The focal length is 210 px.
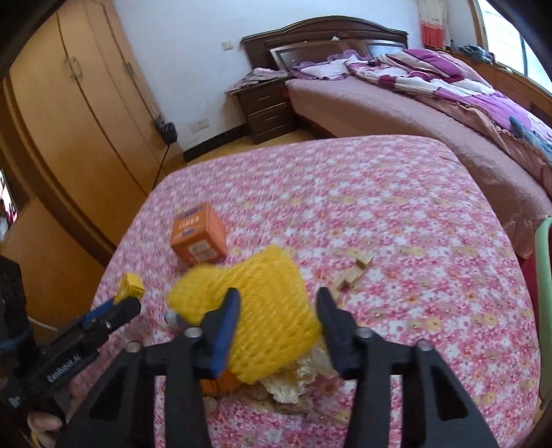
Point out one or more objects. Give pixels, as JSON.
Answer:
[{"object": "green-rimmed red bin", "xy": [543, 276]}, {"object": "yellow foam net", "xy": [262, 317]}]

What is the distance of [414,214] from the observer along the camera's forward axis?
0.186m

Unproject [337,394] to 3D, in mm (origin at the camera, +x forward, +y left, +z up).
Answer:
(112, -42, -106)

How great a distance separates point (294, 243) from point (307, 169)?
126 mm

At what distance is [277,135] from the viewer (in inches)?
65.97

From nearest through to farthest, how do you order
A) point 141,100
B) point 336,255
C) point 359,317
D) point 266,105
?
point 359,317, point 336,255, point 141,100, point 266,105

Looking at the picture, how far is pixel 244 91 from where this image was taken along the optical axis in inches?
53.02

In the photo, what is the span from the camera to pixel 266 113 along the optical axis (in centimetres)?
152.0

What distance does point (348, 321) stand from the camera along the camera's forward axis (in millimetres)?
84

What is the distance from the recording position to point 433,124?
1.680 feet

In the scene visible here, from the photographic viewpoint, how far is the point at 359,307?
149 millimetres

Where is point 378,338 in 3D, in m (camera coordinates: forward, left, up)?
(0.069, -0.040, -0.039)

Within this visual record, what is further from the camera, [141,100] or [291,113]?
[291,113]

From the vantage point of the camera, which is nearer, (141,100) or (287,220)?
(287,220)

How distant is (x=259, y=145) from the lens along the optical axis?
167.5 cm

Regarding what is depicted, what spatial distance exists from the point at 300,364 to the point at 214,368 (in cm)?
5.8

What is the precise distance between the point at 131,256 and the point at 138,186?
2.307 ft

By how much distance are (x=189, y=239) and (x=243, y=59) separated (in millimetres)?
2027
